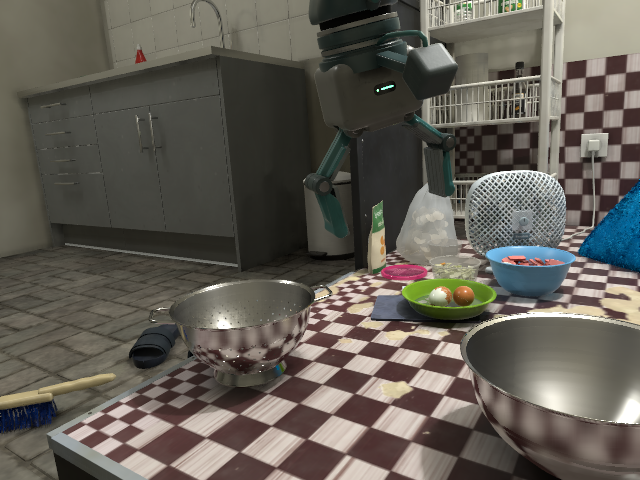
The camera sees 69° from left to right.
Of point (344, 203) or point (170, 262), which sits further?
point (170, 262)

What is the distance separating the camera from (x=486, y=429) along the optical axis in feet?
1.95

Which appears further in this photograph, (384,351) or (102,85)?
(102,85)

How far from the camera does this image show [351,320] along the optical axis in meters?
0.98

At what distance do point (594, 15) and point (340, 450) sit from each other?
1.73m

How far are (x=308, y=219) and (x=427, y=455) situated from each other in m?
1.60

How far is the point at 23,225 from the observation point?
2.71 metres

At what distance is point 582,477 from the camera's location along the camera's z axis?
0.45 metres

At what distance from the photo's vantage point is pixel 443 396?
67.6 cm

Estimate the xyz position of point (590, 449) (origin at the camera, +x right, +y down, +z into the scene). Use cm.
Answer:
(24.5, 19.0, 41.9)

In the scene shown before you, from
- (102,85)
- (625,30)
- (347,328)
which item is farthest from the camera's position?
(102,85)

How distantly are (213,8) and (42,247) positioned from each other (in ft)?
5.69

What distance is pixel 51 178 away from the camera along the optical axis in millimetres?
2683

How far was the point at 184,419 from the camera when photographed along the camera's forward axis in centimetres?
66.0

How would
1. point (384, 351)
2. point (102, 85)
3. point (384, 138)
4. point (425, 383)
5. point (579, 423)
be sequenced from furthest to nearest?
point (102, 85) > point (384, 138) > point (384, 351) > point (425, 383) > point (579, 423)

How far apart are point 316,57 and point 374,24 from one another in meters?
2.03

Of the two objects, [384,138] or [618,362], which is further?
[384,138]

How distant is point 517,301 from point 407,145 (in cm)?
75.8

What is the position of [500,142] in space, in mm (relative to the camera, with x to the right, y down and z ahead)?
(722, -390, 1850)

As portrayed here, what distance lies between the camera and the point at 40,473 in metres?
0.80

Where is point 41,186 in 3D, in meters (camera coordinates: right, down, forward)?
(-1.675, -0.322, 2.780)

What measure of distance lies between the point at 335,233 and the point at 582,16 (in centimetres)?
171.7

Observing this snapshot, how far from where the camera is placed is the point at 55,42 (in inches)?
110.06
